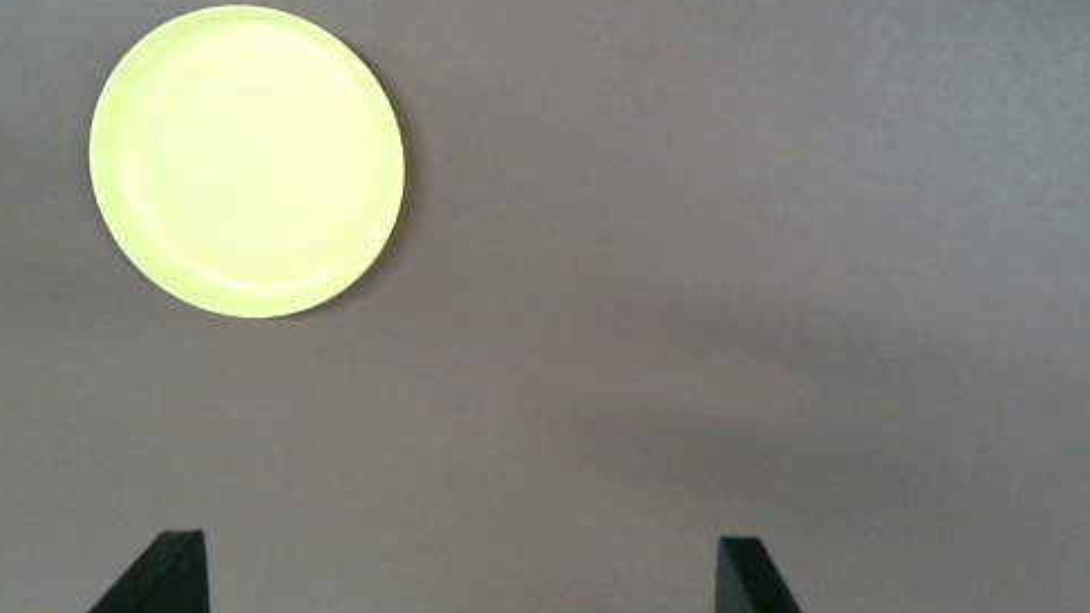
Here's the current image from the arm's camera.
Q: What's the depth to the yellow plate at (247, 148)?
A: The yellow plate at (247, 148) sits about 51.6 cm away.
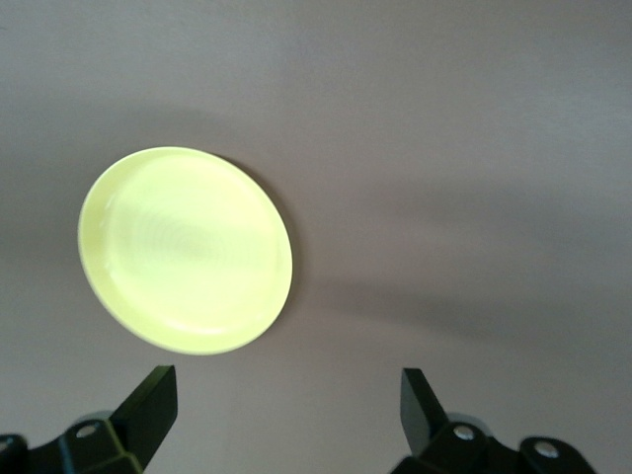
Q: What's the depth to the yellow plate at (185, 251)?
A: The yellow plate at (185, 251) sits about 32.9 cm away.
